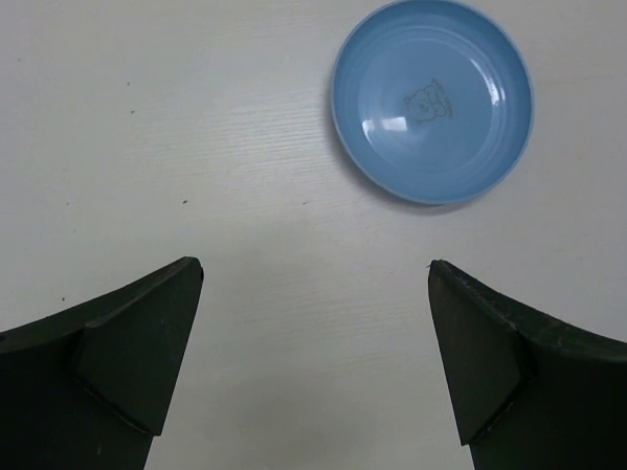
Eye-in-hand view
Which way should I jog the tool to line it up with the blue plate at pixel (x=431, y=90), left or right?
right
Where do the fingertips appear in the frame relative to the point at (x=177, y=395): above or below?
above
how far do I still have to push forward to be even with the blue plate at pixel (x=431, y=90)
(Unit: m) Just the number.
0.277
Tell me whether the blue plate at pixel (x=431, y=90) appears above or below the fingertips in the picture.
above
